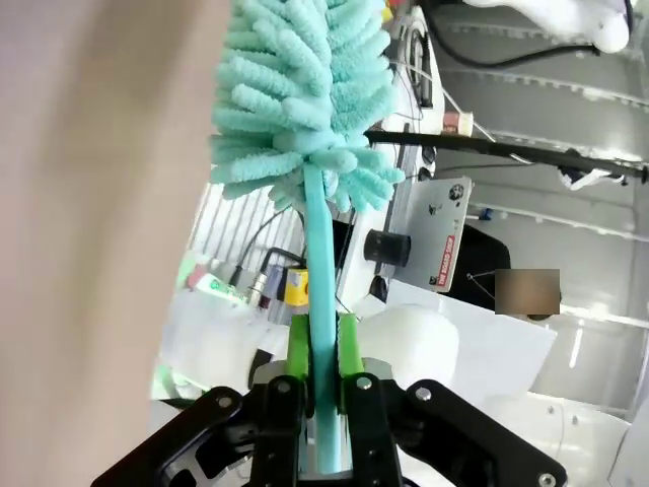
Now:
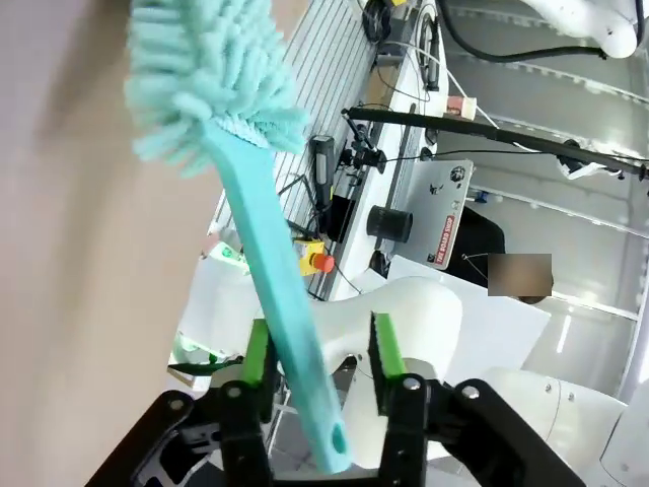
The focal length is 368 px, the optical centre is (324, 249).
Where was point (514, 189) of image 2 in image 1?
[518, 204]
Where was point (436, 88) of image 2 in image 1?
[430, 106]
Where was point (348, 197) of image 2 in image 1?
[346, 221]
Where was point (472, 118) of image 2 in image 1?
[469, 134]
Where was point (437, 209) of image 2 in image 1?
[437, 230]
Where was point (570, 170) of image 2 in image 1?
[572, 181]
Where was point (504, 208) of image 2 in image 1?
[509, 224]
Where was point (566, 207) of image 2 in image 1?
[571, 219]
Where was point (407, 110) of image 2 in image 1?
[400, 129]
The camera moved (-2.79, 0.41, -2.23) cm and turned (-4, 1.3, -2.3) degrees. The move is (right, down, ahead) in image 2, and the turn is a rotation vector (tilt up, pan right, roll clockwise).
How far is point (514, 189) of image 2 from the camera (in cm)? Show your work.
Match in image 1: (518, 204)
Lens distortion: too large to triangulate
Depth ≈ 249.6 cm
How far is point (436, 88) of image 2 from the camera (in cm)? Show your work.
Match in image 1: (430, 106)
Lens distortion: too large to triangulate
Depth ≈ 109.4 cm
